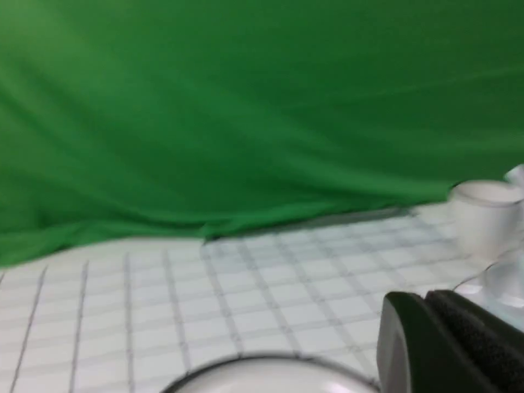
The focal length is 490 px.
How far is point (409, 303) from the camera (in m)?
0.107
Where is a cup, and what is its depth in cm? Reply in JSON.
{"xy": [484, 200], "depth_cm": 55.5}
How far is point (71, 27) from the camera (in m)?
0.574
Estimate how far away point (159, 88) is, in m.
0.605
